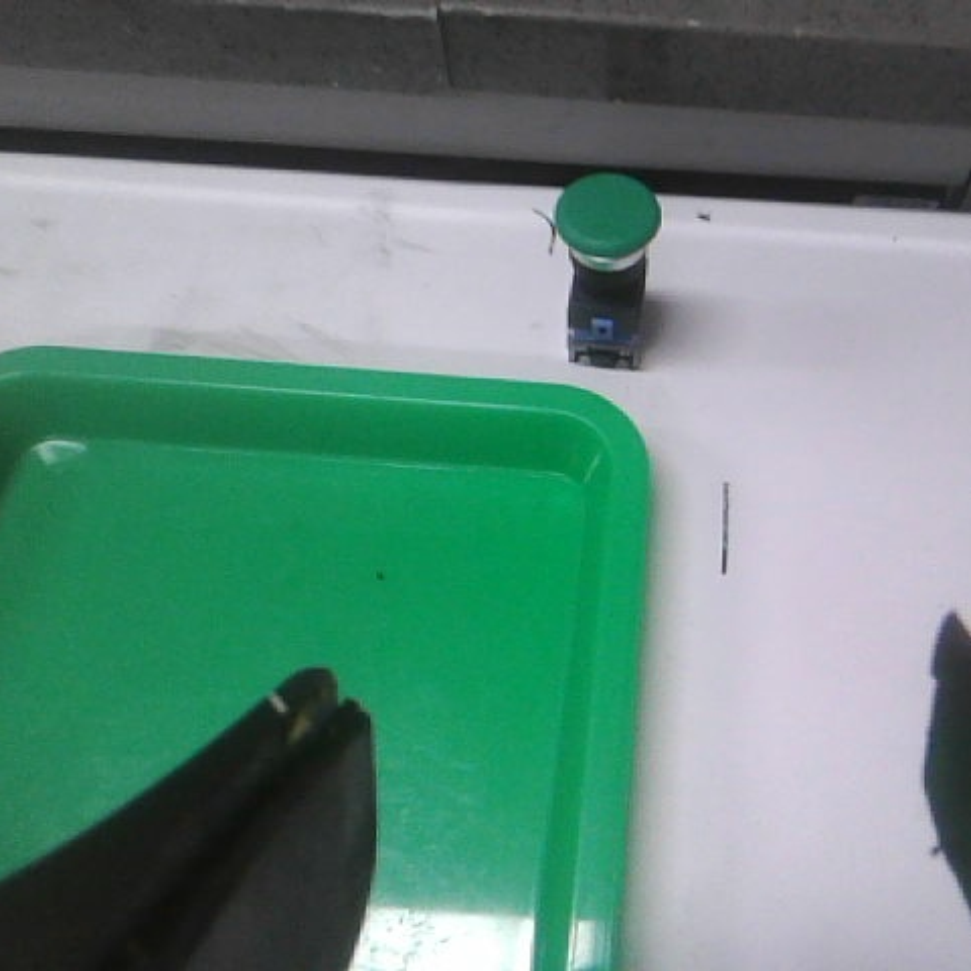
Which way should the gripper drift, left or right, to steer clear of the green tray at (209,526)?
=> right
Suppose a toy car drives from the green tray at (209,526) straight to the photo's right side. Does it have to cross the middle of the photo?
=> yes
